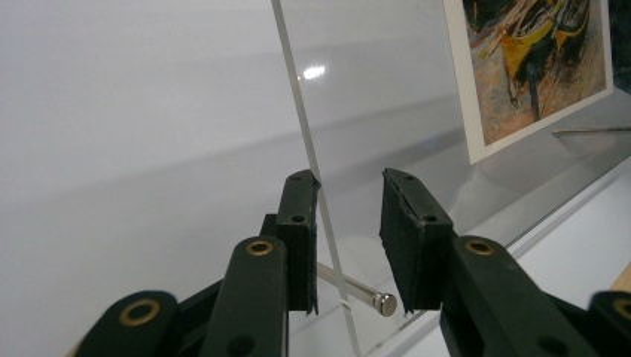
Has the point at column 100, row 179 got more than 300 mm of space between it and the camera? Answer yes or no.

No.

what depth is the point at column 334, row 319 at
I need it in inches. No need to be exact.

Around 6 in.

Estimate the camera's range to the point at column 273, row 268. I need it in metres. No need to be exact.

Around 0.06 m.

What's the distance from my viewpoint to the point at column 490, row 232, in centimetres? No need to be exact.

Around 19 cm.

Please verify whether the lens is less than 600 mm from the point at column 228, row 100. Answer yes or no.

Yes.

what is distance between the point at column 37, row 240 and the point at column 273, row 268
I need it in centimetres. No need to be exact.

Around 14 cm.

